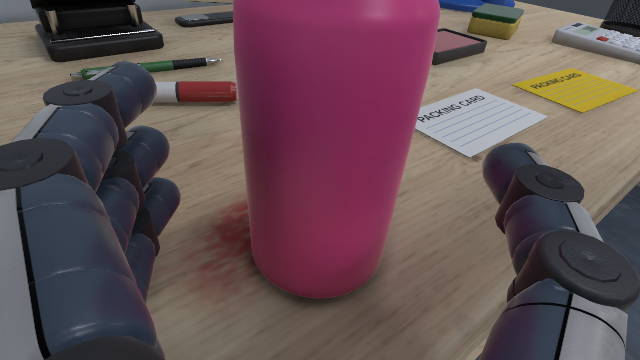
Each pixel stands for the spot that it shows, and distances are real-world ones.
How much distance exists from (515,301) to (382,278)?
9.9 cm

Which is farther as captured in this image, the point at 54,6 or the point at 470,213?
the point at 54,6

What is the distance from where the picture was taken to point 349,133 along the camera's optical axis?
4.38 inches

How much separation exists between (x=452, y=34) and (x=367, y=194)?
0.463 metres

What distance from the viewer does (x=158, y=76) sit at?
35.9 centimetres

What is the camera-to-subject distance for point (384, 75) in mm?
103

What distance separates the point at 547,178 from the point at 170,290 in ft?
0.510

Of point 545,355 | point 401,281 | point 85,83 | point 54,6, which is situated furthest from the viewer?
point 54,6

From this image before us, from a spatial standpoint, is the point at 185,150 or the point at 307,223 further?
the point at 185,150

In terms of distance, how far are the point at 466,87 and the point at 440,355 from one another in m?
0.312

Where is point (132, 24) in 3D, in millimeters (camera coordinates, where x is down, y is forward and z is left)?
(-186, 433, 224)

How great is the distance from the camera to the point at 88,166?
7.8 centimetres

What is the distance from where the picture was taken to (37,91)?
1.038ft

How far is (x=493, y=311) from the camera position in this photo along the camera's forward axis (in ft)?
0.547

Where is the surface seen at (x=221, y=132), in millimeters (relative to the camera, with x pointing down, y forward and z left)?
(-37, 279, 76)

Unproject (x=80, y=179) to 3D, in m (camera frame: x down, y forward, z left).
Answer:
(0.000, 0.073, 0.048)

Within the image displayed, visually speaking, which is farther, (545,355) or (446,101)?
(446,101)

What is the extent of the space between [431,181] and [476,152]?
0.186 ft

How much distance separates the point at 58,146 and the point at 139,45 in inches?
15.52

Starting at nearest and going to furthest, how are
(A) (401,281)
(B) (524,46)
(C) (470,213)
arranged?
(A) (401,281), (C) (470,213), (B) (524,46)

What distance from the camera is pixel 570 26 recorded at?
0.570 metres

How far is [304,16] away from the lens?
0.307 ft

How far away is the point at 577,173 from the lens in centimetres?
26.3
